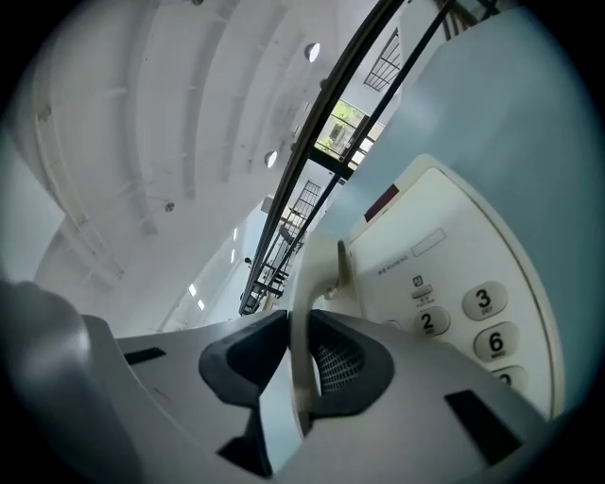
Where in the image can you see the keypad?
(478, 317)

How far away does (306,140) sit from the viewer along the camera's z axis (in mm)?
587

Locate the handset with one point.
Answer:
[314,273]

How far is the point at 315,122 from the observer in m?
0.526

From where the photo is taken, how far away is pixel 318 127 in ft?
1.822
